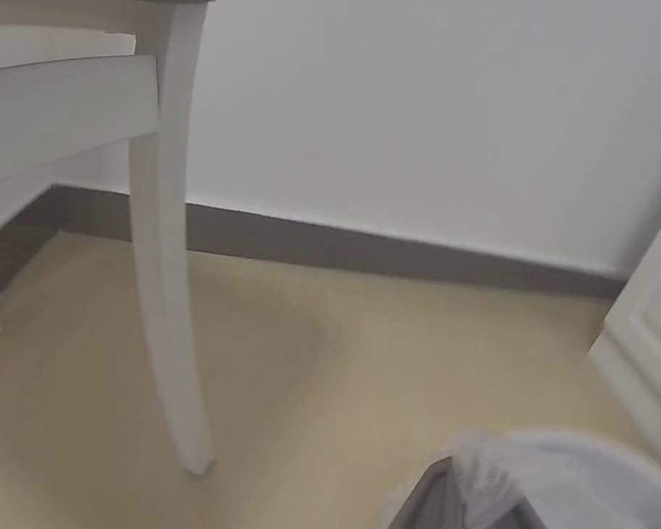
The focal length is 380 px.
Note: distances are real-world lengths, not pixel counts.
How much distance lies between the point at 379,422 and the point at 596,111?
0.68 meters

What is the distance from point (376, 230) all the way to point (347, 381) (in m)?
0.30

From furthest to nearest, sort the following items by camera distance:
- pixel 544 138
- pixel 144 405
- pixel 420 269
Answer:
pixel 420 269 → pixel 544 138 → pixel 144 405

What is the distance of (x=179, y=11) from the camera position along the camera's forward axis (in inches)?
6.67

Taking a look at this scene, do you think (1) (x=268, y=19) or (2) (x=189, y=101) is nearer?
(2) (x=189, y=101)

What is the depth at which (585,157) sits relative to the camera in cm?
61.2

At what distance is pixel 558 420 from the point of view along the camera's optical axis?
18.94 inches

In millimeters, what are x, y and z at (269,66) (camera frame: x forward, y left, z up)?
(559, 107, 298)

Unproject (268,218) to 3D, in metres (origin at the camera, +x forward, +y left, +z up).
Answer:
(0.690, 0.111, 0.082)

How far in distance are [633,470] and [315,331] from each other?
489 mm

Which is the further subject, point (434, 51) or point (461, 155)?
point (461, 155)

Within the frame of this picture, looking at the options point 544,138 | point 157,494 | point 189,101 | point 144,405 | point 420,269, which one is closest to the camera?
point 189,101

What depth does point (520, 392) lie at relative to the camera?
529mm

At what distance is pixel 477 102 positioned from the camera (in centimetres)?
57.4

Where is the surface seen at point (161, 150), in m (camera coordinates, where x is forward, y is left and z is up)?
(0.209, 0.096, 0.061)

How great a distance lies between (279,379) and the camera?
509 mm

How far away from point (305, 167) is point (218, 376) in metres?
0.35

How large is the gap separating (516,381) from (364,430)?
0.28 m

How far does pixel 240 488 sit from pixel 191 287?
35.0cm

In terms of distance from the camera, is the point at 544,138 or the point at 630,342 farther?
the point at 544,138

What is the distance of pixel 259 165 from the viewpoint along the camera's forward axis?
0.64 meters

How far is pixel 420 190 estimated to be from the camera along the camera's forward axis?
2.182 ft

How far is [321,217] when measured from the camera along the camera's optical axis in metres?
0.69
